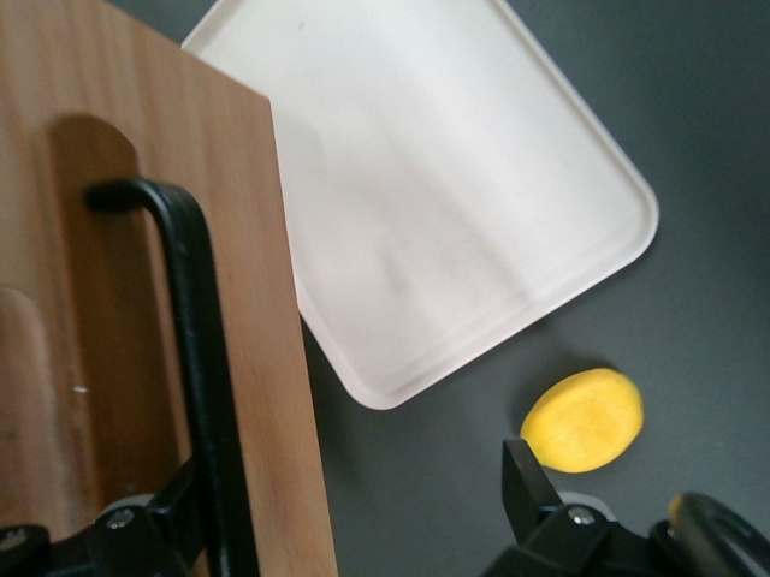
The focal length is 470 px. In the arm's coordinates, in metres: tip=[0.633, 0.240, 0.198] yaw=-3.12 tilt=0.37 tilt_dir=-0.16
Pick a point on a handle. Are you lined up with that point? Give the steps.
Handle: at (200, 348)
Spot straight below the gripper: (481, 339)
Offset right in the picture ≈ -0.025 m
Offset up in the picture ≈ 0.041 m
Picture right, in the arm's axes = (cos(yaw), sin(yaw)) = (cos(-3.12), sin(-3.12)) = (-1.000, -0.022)
Picture up, in the arm's axes = (-sin(yaw), cos(yaw)) = (0.022, -1.000)
Move = offset right × picture right + offset up × picture up = -0.025 × (-1.000, -0.022) + 0.041 × (0.022, -1.000) = (0.026, -0.040) m
New position = tip + move = (0.633, 0.240) + (0.026, -0.040) = (0.659, 0.200) m
Distance to move = √(0.026² + (-0.040)²) = 0.048 m
Lined up (within 0.02 m)? 0.048 ≥ 0.02, so no
